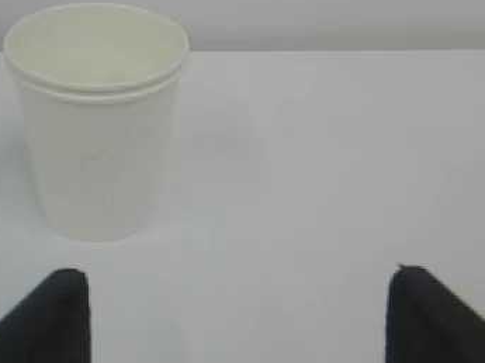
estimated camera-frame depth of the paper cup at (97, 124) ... 26.2 centimetres.
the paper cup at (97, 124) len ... 10.2 centimetres.
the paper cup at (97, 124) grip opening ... 6.1 centimetres.
